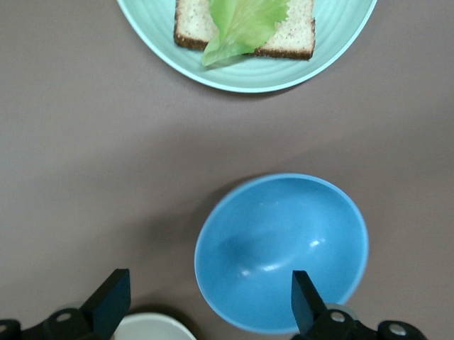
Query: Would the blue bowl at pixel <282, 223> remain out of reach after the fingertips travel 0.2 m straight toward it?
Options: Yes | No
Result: No
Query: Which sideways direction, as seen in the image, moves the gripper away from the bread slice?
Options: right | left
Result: left
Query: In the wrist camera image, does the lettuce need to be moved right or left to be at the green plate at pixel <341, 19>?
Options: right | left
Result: right
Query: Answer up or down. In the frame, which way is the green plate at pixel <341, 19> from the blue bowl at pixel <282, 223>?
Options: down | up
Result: up
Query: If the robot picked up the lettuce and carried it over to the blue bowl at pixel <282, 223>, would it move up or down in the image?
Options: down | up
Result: down
